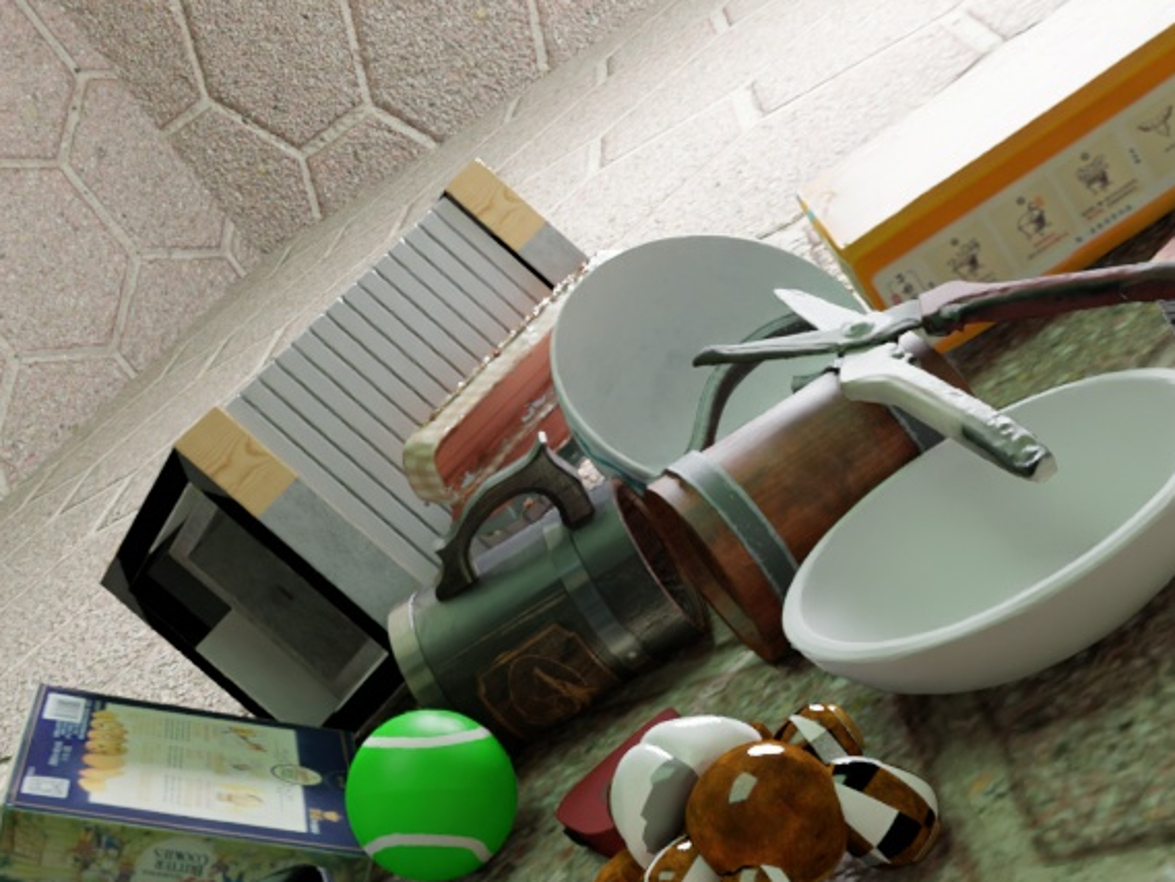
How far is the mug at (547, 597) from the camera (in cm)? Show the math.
Endpoints: (418, 706), (656, 550)
True size ≈ 11.5 cm
Apparent size = √((656 - 418)² + (706 - 550)²) = 285 px
Focal length ≈ 1890 px
Depth = focal length × true size / apparent size = 1890 × 11.5 / 285 = 76.3 cm
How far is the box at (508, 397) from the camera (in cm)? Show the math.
Endpoints: (614, 253), (404, 470)
True size ≈ 14.0 cm
Apparent size = √((614 - 404)² + (470 - 253)²) = 302 px
Depth = focal length × true size / apparent size = 1890 × 14.0 / 302 = 87.6 cm
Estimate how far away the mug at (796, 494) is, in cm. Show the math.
Endpoints: (897, 411), (739, 640)
True size ≈ 10.5 cm
Apparent size = √((897 - 739)² + (640 - 411)²) = 278 px
Depth = focal length × true size / apparent size = 1890 × 10.5 / 278 = 71.4 cm
